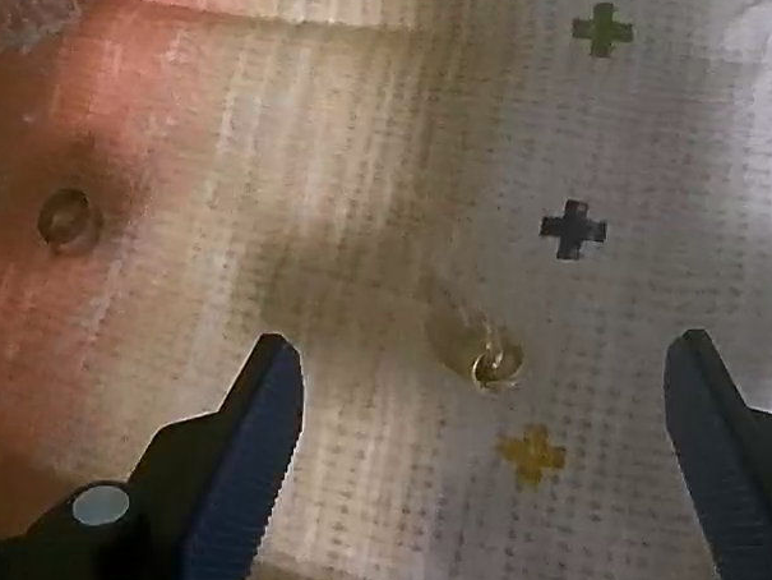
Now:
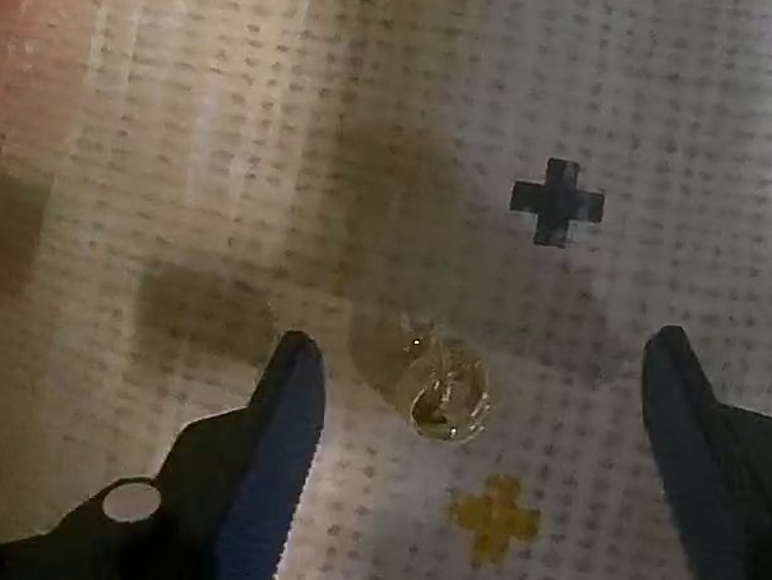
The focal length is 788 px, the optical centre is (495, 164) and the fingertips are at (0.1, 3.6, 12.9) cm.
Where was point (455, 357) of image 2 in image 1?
[501, 338]
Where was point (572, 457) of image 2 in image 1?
[586, 408]
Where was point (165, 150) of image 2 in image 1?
[283, 196]
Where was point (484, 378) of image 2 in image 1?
[522, 352]
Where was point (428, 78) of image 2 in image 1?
[477, 148]
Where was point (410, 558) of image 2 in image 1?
[470, 485]
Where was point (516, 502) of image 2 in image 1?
[546, 441]
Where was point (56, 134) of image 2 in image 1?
[195, 186]
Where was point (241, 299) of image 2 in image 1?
[347, 302]
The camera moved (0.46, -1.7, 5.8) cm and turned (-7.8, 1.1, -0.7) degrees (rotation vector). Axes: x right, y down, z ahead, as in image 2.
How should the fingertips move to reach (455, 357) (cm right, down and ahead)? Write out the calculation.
In image 1: (501, 338)
Lens distortion: small
With the camera's turn undone = (501, 338) rotated by (7.8, -1.1, 0.7) degrees = (484, 228)
Parallax in y = 228 - 357 = -129 px
Pixels from centre = 228 - 164 = 64 px
Depth = (focal length * move down - pixels from centre * move ahead) / parallax = (788 * (-1.7) - 64 * 5.8) / (-129) = (-1339.6 - 371.2) / (-129) = -1710.8 / (-129) = 13.3 cm
Right of the camera = (x - centre x) * depth / focal length = (455 - 495) * 13.3 / 788 = -0.7 cm
Down from the camera = (y - centre y) * depth / focal length = (357 - 164) * 13.3 / 788 = 3.3 cm
Offset = (right, down, depth) - fingertips = (-0.7, 3.3, 13.3) - (0.1, 3.6, 12.9) = (-0.8, -0.3, 0.4) cm
Between the fingers? yes
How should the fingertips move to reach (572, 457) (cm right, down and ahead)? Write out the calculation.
In image 1: (586, 408)
Lens distortion: large, but it mostly cancels out here
With the camera's turn undone = (586, 408) rotated by (7.8, -1.1, 0.7) degrees = (566, 295)
Parallax in y = 295 - 457 = -162 px
Pixels from centre = 295 - 164 = 131 px
Depth = (focal length * move down - pixels from centre * move ahead) / parallax = (788 * (-1.7) - 131 * 5.8) / (-162) = (-1339.6 - 759.8) / (-162) = -2099.4 / (-162) = 13.0 cm
Right of the camera ≈ 1.3 cm
Down from the camera ≈ 5.1 cm
Offset = (right, down, depth) - fingertips = (1.3, 5.1, 13.0) - (0.1, 3.6, 12.9) = (1.2, 1.5, 0.1) cm
Between the fingers? maybe
